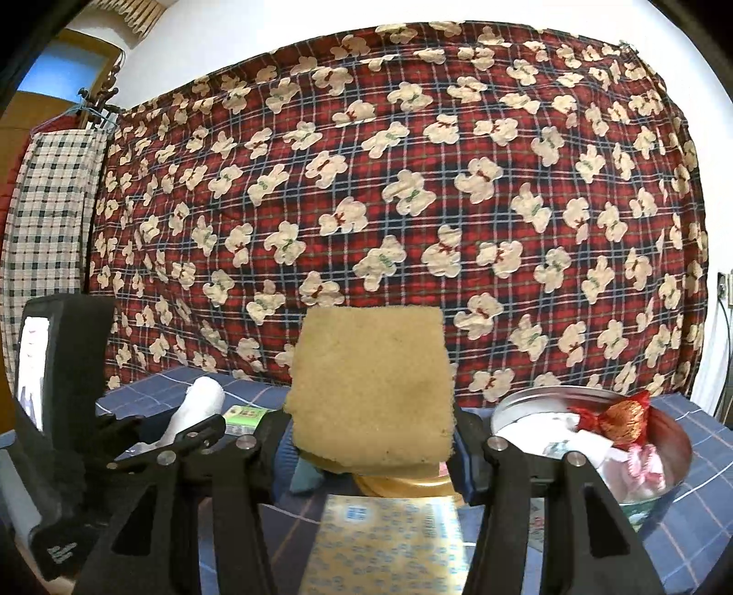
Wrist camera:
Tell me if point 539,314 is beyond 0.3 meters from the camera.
Yes.
